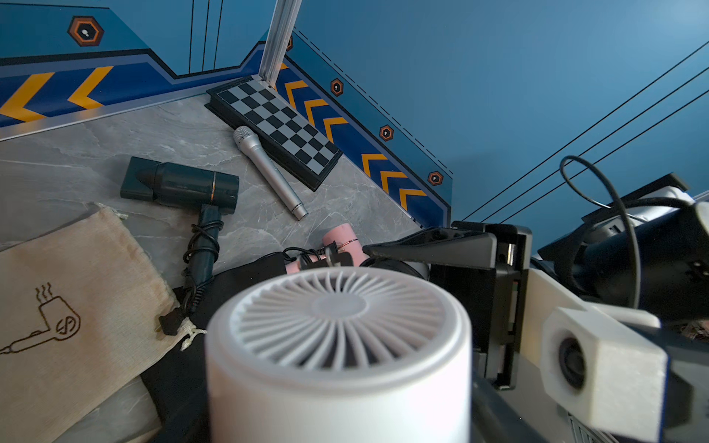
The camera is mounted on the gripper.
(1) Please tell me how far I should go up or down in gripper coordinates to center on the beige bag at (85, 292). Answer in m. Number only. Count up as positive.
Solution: -0.13
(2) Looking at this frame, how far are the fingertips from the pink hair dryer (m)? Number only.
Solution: 0.40
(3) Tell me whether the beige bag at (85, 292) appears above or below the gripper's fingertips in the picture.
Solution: above
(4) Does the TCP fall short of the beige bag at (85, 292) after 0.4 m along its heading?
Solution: no
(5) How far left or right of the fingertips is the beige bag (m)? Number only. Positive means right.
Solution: -0.32
